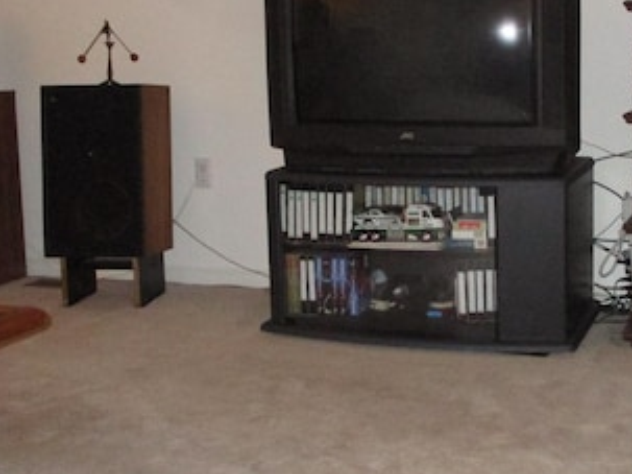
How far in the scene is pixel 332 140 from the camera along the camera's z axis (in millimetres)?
3048

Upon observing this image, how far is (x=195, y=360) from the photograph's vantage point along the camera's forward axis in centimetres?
295

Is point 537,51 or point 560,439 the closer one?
point 560,439

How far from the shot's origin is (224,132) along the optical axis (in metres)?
3.77

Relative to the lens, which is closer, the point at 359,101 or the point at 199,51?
the point at 359,101

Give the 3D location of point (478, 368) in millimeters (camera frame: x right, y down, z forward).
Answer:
(450, 361, 2765)

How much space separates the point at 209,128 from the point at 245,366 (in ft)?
4.00

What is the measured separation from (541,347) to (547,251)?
273 millimetres

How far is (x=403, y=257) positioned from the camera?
3049 mm

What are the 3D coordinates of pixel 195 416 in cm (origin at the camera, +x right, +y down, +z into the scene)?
(-28, 43, 249)

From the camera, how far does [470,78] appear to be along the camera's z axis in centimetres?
287

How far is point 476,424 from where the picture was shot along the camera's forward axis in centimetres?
235

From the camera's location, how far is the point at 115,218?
3.52 meters

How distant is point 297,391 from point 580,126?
1.36 metres

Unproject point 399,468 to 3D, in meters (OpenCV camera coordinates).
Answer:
(0.18, 0.48, 2.12)

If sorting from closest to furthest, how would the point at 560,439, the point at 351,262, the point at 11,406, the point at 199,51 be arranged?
the point at 560,439
the point at 11,406
the point at 351,262
the point at 199,51

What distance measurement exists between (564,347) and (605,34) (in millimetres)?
1076

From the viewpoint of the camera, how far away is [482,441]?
7.36 ft

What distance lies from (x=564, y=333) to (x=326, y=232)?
786 millimetres

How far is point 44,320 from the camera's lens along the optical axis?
2137mm

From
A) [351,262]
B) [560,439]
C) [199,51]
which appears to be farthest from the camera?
[199,51]

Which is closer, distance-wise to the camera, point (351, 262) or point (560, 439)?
point (560, 439)

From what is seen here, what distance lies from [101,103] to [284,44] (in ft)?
2.46
